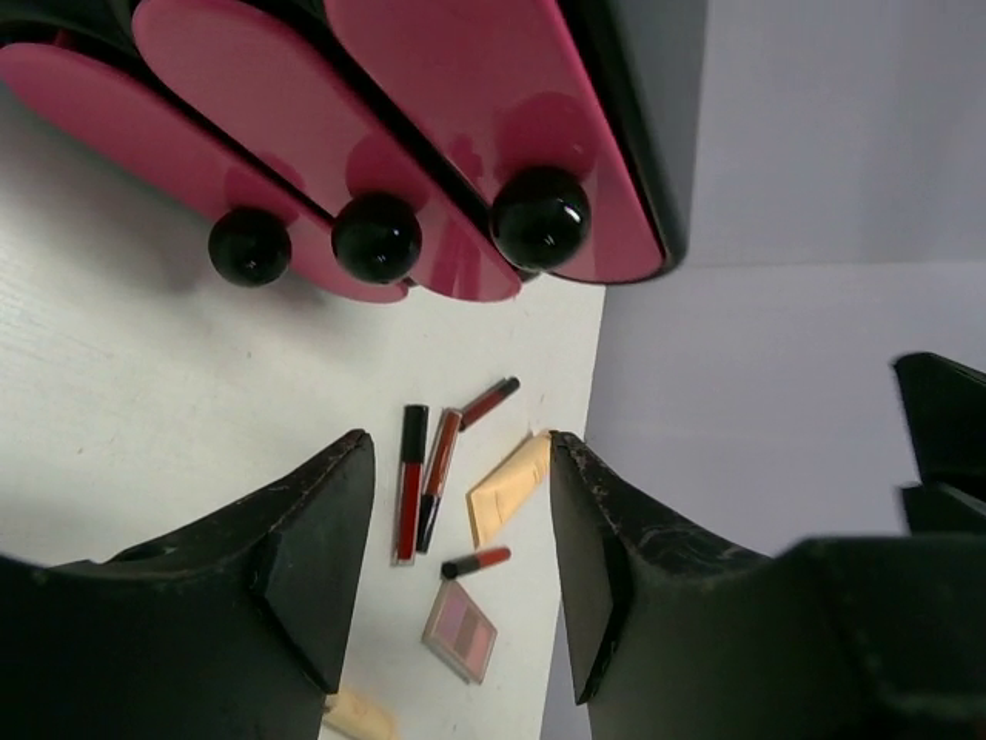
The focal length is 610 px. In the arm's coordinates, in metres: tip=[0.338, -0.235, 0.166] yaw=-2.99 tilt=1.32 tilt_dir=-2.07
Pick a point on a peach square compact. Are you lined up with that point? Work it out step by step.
Peach square compact: pixel (459, 635)
Where the gripper would land if lowered straight down: (72, 422)
Gap right in the image: about 0.289 m
Gap up in the image: about -0.189 m
Image right, in the arm's axes = (cos(yaw), sin(yaw)) = (cos(-2.99), sin(-2.99)) = (-0.989, -0.151)
Image up, in the arm's axes = (-sin(yaw), cos(yaw)) = (0.151, -0.989)
Move = gap right * image right + gap up * image up = 0.289 * (-0.989, -0.151) + (-0.189) * (0.151, -0.989) = (-0.314, 0.143) m
New position = tip + move = (0.338, -0.235) + (-0.314, 0.143) = (0.024, -0.092) m
Distance to move = sqrt((-0.314)^2 + 0.143^2) = 0.345 m
Lined up (within 0.02 m)? 0.345 >= 0.02, so no
